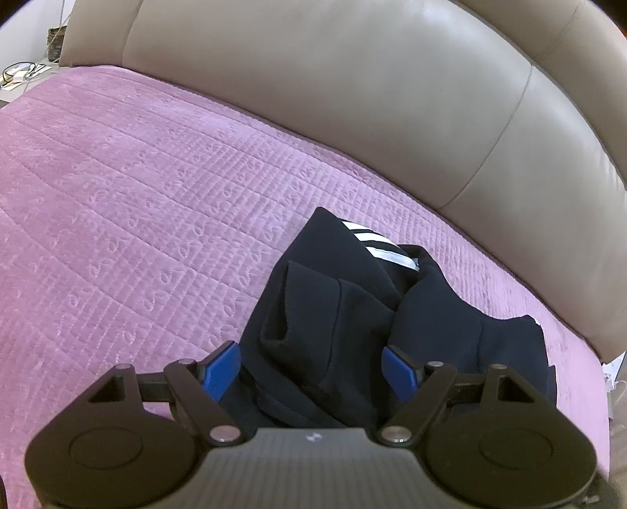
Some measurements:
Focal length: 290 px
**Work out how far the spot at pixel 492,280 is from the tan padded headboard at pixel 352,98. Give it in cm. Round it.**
about 38 centimetres

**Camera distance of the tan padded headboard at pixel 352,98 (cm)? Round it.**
about 38 centimetres

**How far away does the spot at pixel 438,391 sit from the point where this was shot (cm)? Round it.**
about 8 centimetres

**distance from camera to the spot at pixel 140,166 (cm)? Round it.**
about 29 centimetres

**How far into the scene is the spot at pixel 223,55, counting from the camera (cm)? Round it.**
about 36 centimetres

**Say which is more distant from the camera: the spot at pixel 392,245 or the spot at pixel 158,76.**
the spot at pixel 158,76

